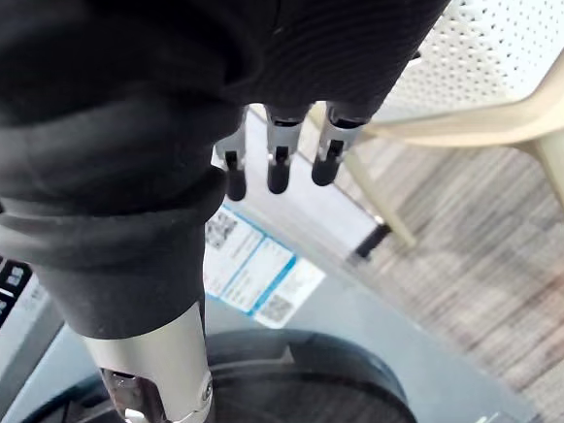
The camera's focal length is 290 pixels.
### Tell me how far it is between the spot at column 207, row 209 and the spot at column 474, row 240. Measure in millimeters.
Roughly 858 mm.

### camera to the spot at column 49, row 277 distance pls
Measure in millimeters.
Depth: 60 mm.

### What's the z-distance of the spot at column 207, row 209 from the camera in millimeters?
Somewhere near 67 mm.

### Distance of the spot at column 455, row 211 from camera < 2000 mm?
yes

### Work out how far the spot at column 474, row 240 is from the camera's viewpoint. Measure in millimeters.
Approximately 758 mm.

### Depth check: is the spot at column 16, row 306 in front of the spot at column 428, row 238 from the camera's point of view?
yes

